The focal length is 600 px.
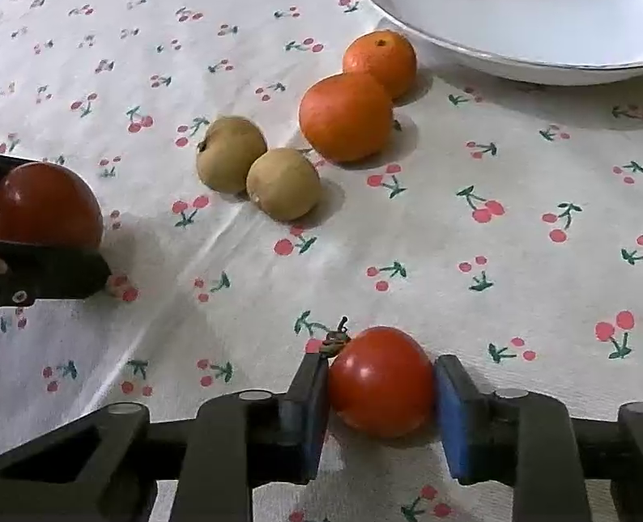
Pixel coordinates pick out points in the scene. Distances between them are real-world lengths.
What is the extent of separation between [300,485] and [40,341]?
10.7cm

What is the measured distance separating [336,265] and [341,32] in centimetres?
14.0

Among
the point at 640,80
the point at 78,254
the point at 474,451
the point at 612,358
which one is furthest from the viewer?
the point at 640,80

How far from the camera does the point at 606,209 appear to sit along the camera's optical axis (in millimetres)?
199

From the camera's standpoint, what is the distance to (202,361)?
0.610 ft

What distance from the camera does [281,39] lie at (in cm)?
28.8

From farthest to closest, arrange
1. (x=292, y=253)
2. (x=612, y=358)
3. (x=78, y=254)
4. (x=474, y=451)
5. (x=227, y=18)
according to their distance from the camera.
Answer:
(x=227, y=18) → (x=292, y=253) → (x=78, y=254) → (x=612, y=358) → (x=474, y=451)

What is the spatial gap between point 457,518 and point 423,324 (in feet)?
0.201

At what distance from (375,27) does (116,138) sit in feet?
0.442

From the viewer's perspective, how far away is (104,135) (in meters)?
0.257

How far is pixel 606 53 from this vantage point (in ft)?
0.795

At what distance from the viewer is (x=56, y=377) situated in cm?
18.8

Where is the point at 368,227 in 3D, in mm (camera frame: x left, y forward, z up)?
(-16, 209, 12)

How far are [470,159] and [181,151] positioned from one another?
0.388 feet

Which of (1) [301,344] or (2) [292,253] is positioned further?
(2) [292,253]

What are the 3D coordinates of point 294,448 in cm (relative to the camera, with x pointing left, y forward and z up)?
(0.5, 10.1, -3.2)

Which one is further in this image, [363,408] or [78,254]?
[78,254]

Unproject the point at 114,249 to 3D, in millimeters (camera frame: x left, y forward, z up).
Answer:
(78, 218, 4)

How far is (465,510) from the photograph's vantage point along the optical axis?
5.85 inches

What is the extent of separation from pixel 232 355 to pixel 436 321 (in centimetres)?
6.4

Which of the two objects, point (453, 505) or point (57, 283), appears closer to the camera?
point (453, 505)

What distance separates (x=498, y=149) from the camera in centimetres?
22.3

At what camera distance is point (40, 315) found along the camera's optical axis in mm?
204
